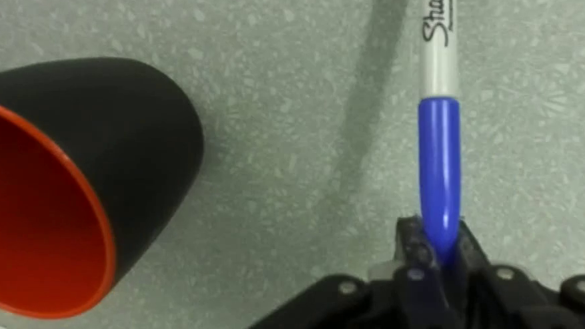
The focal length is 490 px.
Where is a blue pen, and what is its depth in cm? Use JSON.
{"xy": [439, 169], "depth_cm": 15.1}
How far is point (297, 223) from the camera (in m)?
0.246
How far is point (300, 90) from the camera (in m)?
0.212
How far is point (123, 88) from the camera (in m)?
0.196
